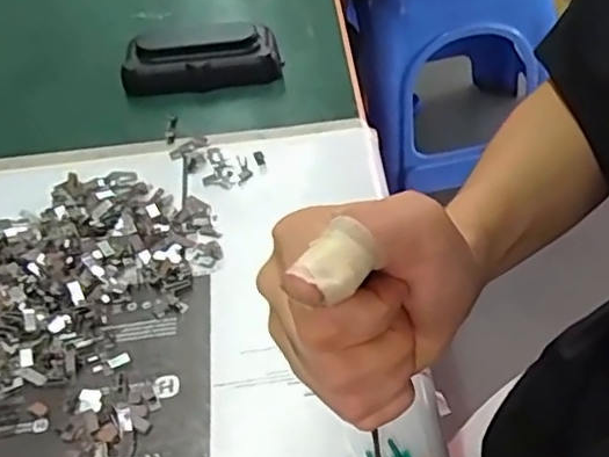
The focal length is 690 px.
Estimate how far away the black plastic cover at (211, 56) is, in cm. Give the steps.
Edges: (120, 70), (280, 54)
Physical size ≈ 11.4 cm
Size in the image = √((280 - 120)² + (70 - 54)²) = 161 px
Depth = focal length · physical size / size in the image = 690 · 11.4 / 161 = 48.9 cm
